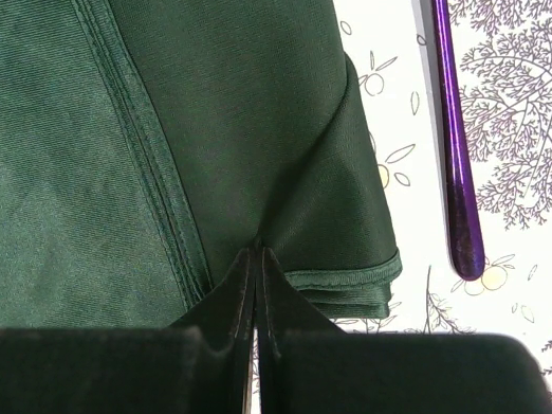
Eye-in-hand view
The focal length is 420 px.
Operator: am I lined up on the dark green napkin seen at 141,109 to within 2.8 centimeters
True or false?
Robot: false
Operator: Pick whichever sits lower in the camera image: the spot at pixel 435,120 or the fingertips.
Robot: the fingertips
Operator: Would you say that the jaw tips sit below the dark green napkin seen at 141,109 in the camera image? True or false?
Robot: true
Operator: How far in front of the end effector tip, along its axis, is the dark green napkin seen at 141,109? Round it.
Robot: approximately 3 centimeters
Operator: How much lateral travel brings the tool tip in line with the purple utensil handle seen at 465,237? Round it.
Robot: right by 8 centimeters
